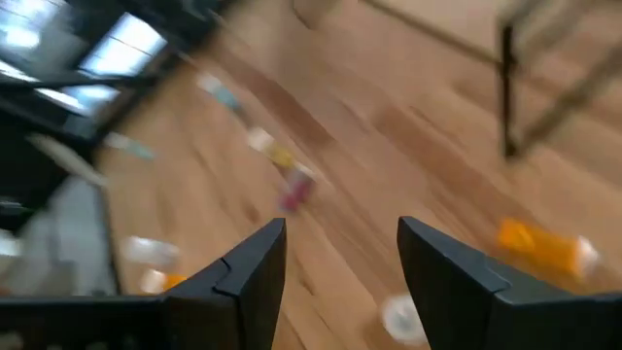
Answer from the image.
Estimate, in the real 3D scene, the distance from point (440,25) to point (91,113). Roughly is fine. -> 0.75 metres
Estimate, in the real 3D scene, the distance from point (332,31) to point (437,98). Roughly is fine. -> 0.22 metres
Estimate, in the real 3D scene, the distance from point (508,124) to point (427,240). Roughly is fine. -> 0.30 metres
Can you see whether point (437,98) or point (91,113) is farther from the camera? -> point (91,113)
